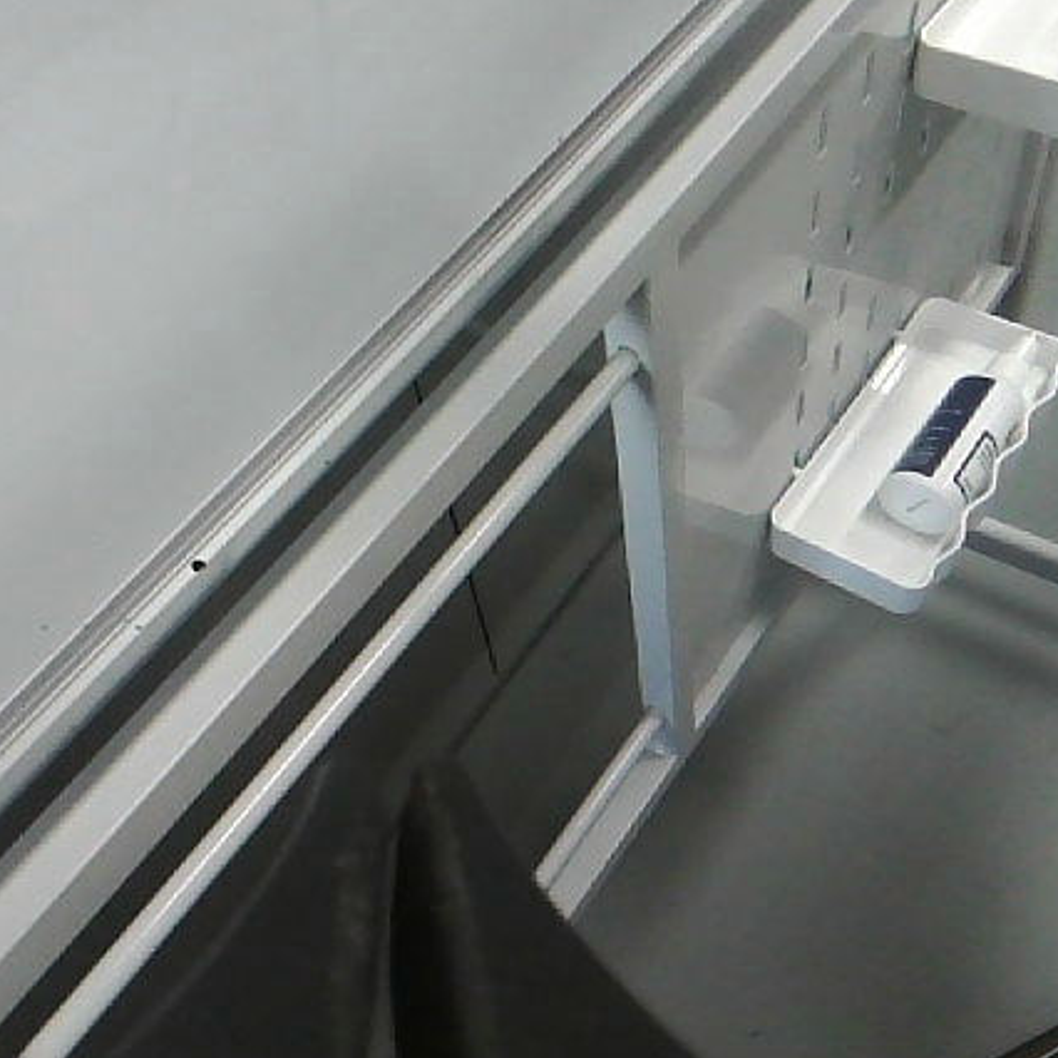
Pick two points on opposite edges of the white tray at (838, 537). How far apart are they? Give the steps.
Actual span ≈ 9.0 cm
Opposite edges: (847, 405), (994, 494)
Span in the image = √((994 - 847)² + (494 - 405)²) = 172 px
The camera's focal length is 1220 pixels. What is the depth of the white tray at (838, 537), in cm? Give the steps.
Depth = focal length × actual span / span in the image = 1220 × 9.0 / 172 = 63.8 cm
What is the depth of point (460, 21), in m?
0.281
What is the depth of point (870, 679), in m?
1.066
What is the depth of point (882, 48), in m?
0.511
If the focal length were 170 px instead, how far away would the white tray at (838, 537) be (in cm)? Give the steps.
Depth = focal length × actual span / span in the image = 170 × 9.0 / 172 = 8.9 cm
